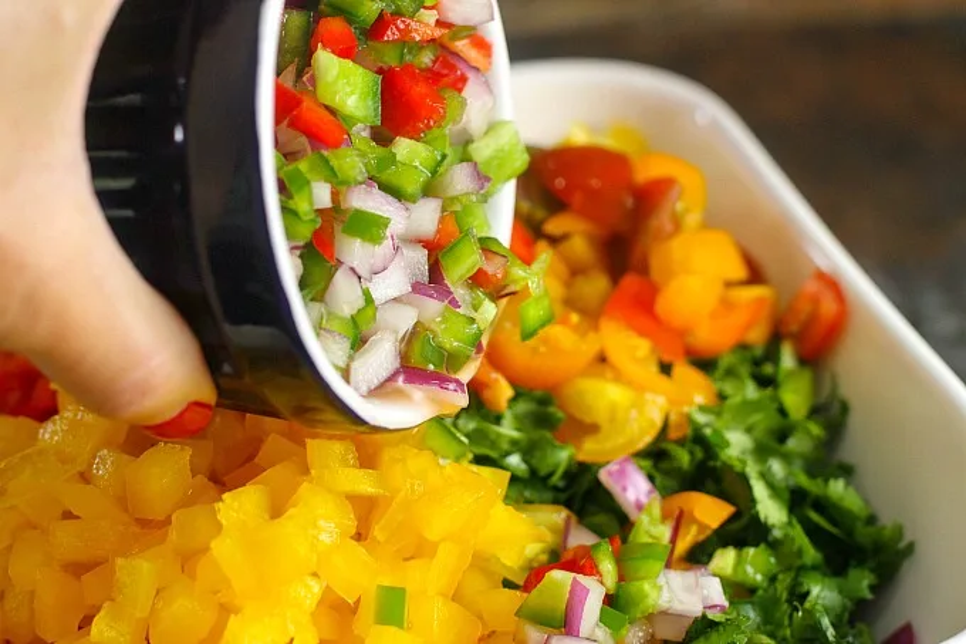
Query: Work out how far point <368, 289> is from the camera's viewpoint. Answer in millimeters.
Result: around 299 mm
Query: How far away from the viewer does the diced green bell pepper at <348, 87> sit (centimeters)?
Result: around 29.4 cm
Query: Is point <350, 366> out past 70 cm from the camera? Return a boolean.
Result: false
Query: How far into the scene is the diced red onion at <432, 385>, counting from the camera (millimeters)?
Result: around 304 mm
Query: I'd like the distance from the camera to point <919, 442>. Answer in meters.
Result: around 0.363 m
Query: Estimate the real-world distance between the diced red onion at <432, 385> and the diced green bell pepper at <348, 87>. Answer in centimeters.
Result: around 5.5 cm
